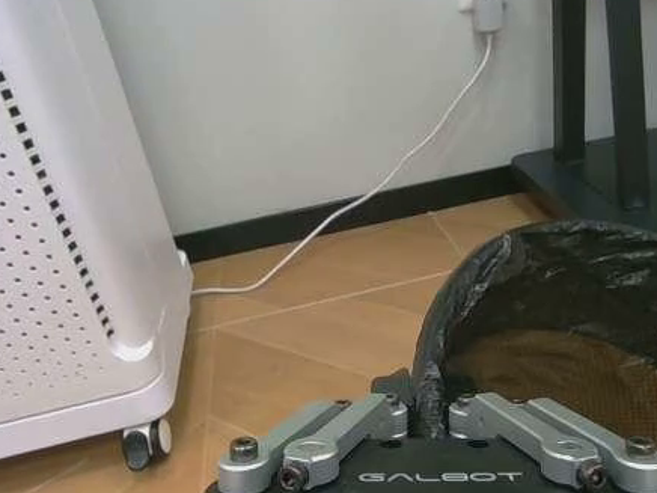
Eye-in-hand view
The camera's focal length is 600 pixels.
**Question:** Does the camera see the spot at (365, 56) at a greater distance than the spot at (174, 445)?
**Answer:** yes

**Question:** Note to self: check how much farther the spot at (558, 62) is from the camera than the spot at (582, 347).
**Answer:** 64.0 cm

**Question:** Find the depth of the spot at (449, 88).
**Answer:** 103.7 cm

